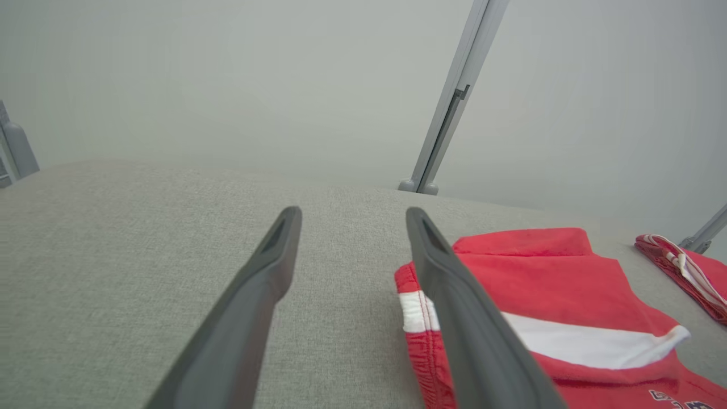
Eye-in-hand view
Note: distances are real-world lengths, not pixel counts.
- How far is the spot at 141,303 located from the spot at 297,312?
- Taking depth into account, the spot at 141,303 and the spot at 297,312 are 0.117 metres apart.
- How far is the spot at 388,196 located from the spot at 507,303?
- Taking depth into account, the spot at 388,196 and the spot at 507,303 are 0.237 metres apart.
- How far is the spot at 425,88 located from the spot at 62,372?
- Taking depth into account, the spot at 425,88 and the spot at 62,372 are 0.669 metres apart.
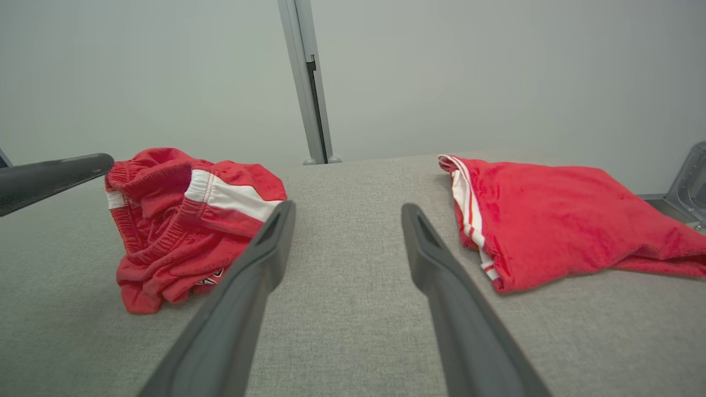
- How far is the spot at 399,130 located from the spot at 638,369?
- Taking depth into account, the spot at 399,130 and the spot at 638,369 are 0.611 metres apart.
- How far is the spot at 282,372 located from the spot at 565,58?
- Taking depth into account, the spot at 282,372 and the spot at 565,58 are 0.783 metres apart.
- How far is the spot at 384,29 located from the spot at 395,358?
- Taking depth into account, the spot at 384,29 and the spot at 395,358 are 0.614 metres apart.
